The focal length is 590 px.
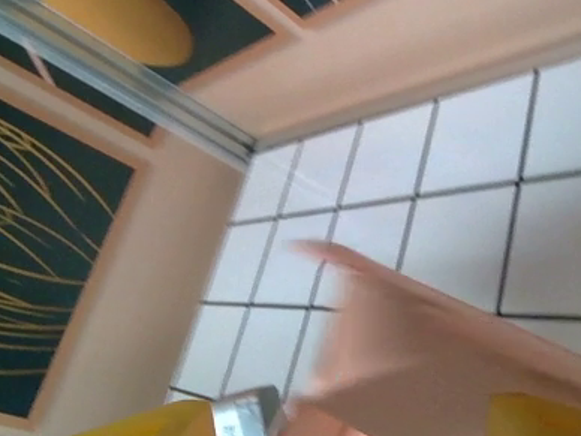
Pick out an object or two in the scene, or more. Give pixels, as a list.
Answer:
- blurred box [455,369]

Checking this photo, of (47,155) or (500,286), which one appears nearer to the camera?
(500,286)

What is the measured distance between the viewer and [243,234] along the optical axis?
69.7 cm

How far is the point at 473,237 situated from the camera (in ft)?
1.406

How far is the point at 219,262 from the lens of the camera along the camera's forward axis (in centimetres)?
71.4

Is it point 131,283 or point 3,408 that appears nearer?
point 3,408

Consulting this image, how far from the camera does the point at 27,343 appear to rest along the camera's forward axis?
66.6cm

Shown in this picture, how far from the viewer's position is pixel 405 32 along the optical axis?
0.515m

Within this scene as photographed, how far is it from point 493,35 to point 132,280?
0.496 metres

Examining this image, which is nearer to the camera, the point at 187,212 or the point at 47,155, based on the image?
the point at 47,155

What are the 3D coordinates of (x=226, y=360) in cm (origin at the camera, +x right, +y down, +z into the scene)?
(-6.4, 14.5, 61.4)

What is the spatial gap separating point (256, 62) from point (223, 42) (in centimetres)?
4.0

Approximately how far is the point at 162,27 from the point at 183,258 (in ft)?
0.949

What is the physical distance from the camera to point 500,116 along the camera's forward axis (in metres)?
0.457

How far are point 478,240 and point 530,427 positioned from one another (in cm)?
36.6

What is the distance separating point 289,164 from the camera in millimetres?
686

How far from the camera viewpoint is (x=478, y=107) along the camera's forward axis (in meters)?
0.481

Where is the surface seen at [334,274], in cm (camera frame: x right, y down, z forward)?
(4.1, 5.1, 53.6)
